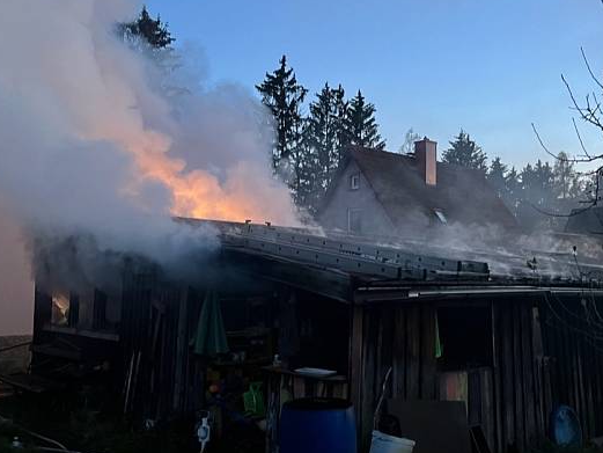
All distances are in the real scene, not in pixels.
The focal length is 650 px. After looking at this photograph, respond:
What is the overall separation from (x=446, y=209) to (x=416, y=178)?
1890 mm

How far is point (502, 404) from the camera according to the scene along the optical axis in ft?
27.4

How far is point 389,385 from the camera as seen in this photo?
7213mm

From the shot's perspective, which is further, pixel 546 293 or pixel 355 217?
pixel 355 217

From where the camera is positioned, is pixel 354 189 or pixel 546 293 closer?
pixel 546 293

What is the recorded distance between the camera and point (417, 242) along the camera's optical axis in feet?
43.4

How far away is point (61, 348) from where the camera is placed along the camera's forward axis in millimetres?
11635

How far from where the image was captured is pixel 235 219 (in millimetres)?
14473

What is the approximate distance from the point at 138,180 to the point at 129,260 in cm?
121

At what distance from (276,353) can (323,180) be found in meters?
34.2

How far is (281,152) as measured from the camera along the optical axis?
132ft

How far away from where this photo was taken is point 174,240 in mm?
8522

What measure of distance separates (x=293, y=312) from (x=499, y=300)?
279 cm

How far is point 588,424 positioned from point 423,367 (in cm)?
379

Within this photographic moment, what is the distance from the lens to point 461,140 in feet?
211

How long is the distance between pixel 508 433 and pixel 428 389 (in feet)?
5.25

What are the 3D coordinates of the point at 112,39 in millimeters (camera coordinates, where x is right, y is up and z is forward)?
(-3610, 3575, 12843)

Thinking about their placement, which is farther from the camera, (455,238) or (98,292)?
(455,238)

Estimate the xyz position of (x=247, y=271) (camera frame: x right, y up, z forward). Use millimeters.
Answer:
(-646, -541, 7858)

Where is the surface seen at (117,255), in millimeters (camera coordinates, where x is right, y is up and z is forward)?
(-2762, -438, 10002)

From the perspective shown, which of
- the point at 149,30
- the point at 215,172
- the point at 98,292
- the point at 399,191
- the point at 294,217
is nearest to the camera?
the point at 98,292

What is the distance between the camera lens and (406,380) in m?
7.39

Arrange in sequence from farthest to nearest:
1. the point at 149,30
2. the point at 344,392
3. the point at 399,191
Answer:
the point at 149,30 → the point at 399,191 → the point at 344,392
